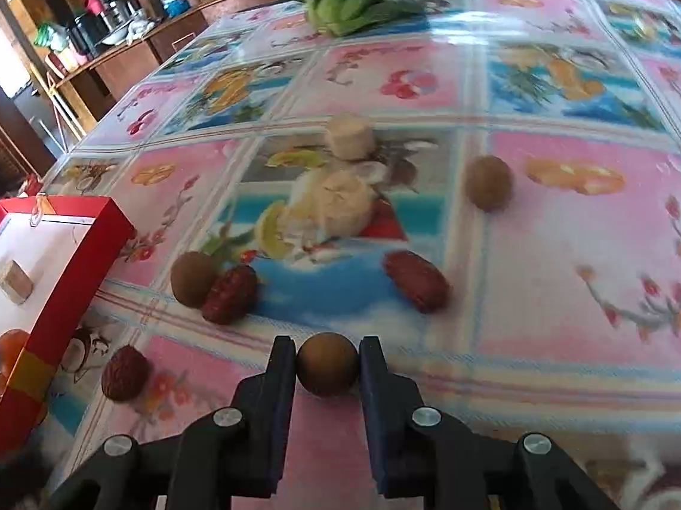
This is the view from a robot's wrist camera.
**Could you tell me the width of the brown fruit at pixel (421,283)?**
Maybe 15 mm.

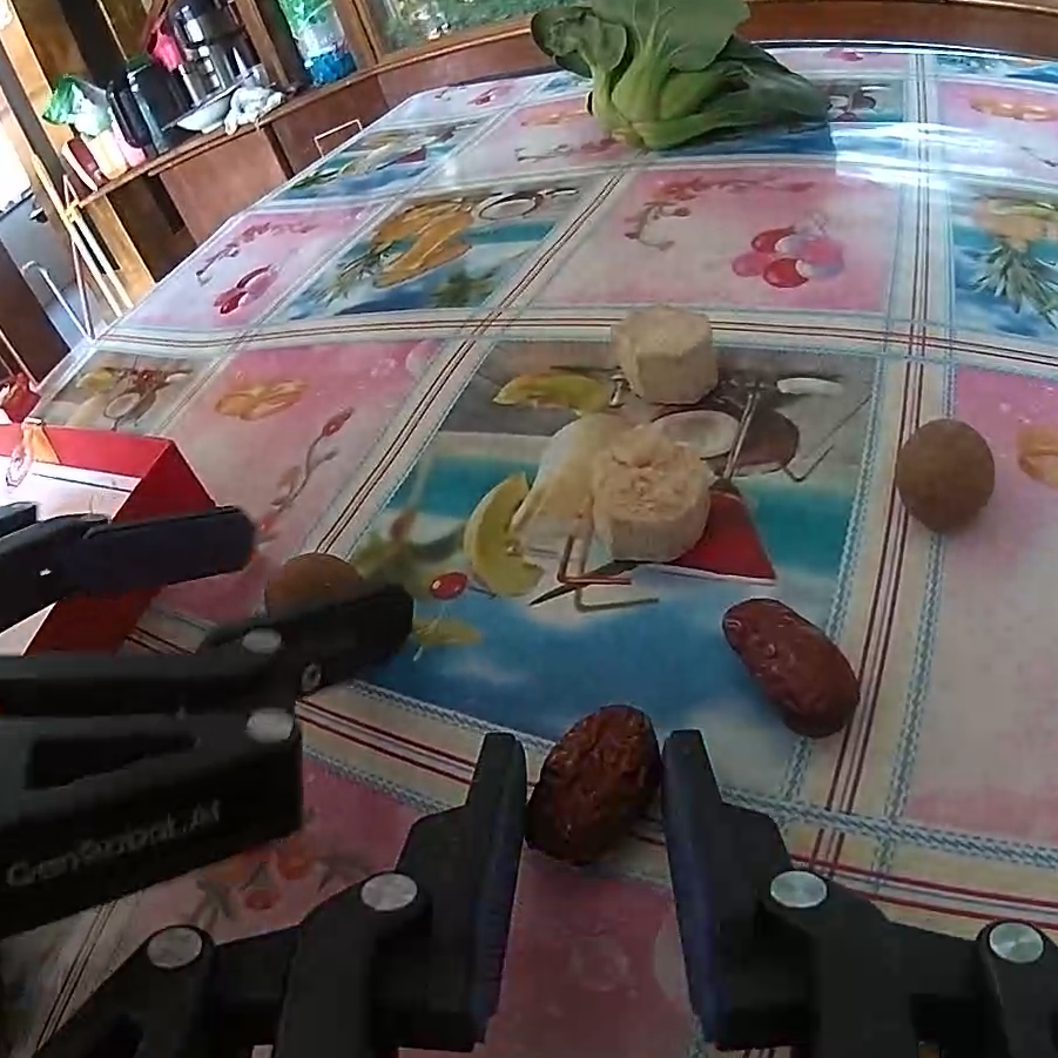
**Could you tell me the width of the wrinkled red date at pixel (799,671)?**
Maybe 15 mm.

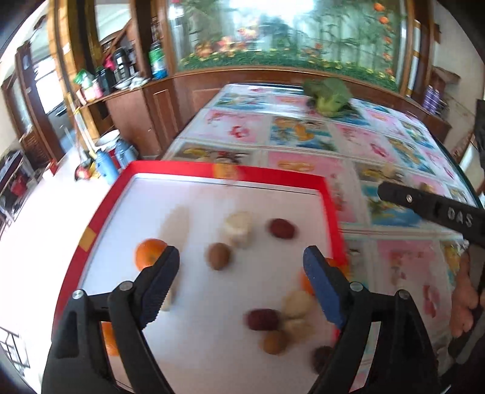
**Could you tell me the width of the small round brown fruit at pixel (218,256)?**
Maybe 22 mm.

